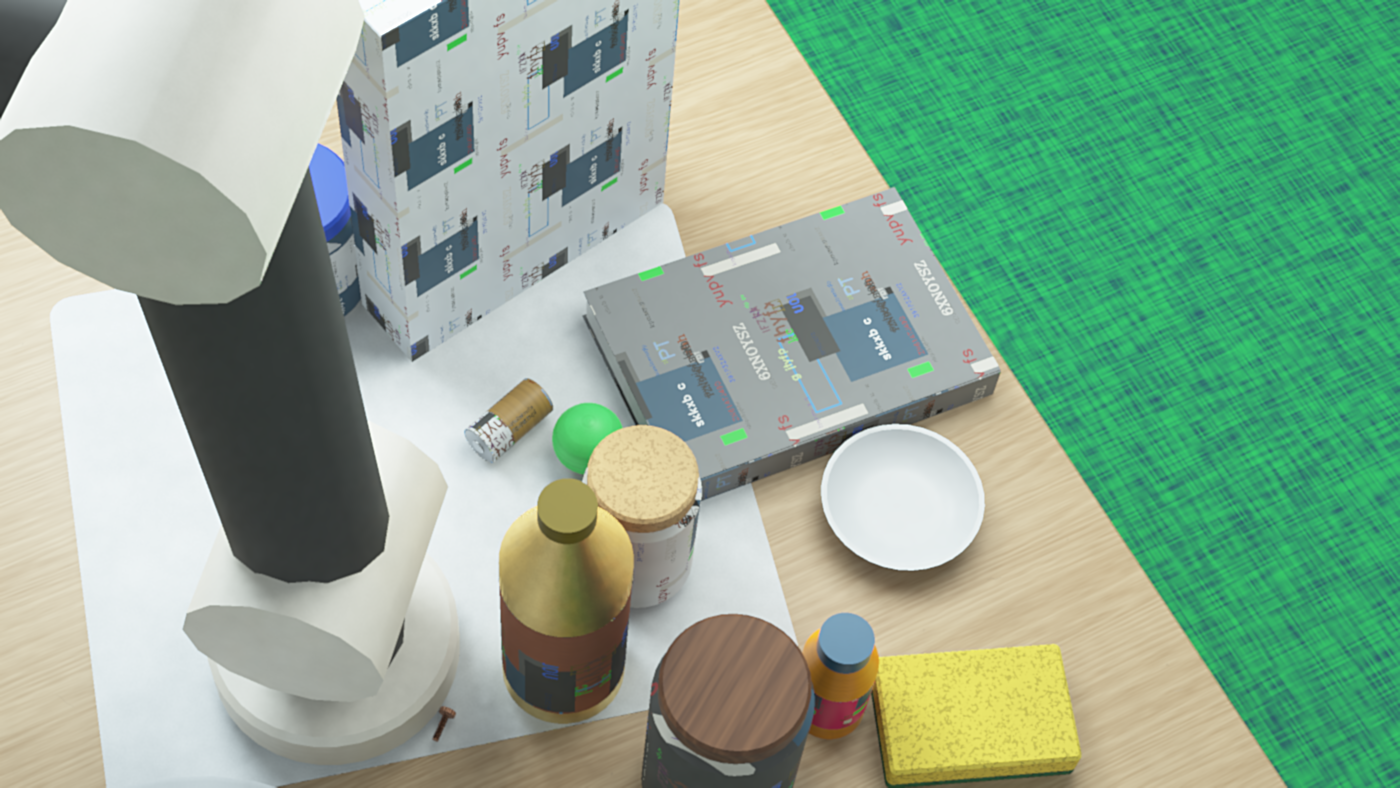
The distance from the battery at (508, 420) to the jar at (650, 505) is 0.15 m.
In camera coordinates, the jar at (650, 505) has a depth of 1.19 m.
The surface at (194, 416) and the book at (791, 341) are 0.47 m apart.
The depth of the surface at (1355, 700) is 2.17 m.
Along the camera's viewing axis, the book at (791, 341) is 1.34 m out.
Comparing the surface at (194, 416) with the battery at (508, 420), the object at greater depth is the battery at (508, 420).
